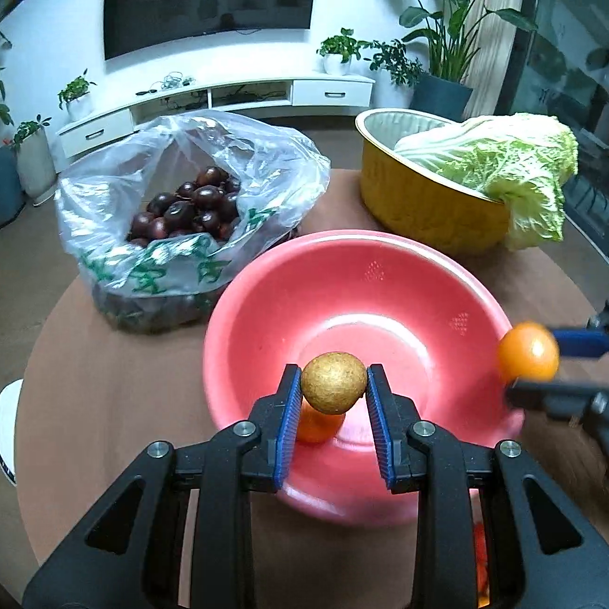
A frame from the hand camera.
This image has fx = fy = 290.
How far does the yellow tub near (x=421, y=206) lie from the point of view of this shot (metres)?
0.268 m
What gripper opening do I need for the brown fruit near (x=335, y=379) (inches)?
1.0 in
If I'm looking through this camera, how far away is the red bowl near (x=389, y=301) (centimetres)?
23.4 cm
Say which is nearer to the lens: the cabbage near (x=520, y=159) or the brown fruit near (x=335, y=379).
the brown fruit
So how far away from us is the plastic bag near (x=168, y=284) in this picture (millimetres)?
163 mm
